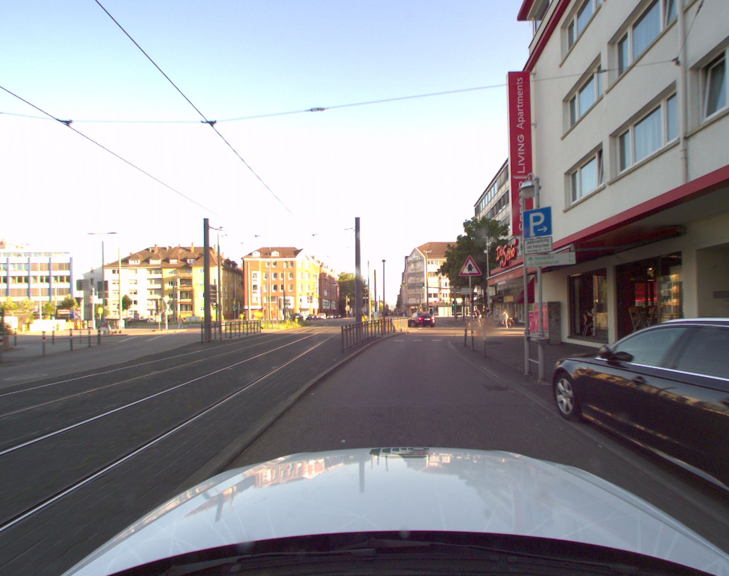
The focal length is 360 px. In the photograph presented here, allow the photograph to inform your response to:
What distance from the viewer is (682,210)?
6848mm

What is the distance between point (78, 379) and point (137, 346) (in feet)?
36.3

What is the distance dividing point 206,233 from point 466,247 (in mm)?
27569

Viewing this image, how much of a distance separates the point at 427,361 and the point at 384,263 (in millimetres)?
12429

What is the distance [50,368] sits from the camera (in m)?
11.9

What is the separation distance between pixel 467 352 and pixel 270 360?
6794mm

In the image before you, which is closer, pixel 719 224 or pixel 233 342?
pixel 719 224

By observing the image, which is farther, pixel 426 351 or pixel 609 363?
pixel 426 351

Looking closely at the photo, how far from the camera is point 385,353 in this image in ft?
44.0

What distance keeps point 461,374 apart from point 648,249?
592 centimetres

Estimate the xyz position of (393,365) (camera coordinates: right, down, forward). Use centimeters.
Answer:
(86, 221, 1029)

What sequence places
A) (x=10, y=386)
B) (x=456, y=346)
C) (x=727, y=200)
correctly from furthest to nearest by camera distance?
(x=456, y=346), (x=10, y=386), (x=727, y=200)

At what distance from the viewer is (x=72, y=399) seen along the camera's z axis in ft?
22.5

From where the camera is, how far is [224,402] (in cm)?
616

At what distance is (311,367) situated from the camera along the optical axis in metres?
9.67

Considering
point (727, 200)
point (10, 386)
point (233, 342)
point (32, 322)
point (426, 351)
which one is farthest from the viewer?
point (32, 322)

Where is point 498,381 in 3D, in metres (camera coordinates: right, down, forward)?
(2.89, 1.99, 7.52)

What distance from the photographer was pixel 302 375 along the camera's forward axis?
8.42m

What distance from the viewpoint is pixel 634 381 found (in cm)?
330

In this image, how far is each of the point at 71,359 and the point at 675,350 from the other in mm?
17706

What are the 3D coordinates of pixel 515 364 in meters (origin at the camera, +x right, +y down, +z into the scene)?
(4.13, 2.07, 9.49)

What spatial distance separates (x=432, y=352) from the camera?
13377 mm

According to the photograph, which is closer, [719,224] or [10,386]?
[719,224]
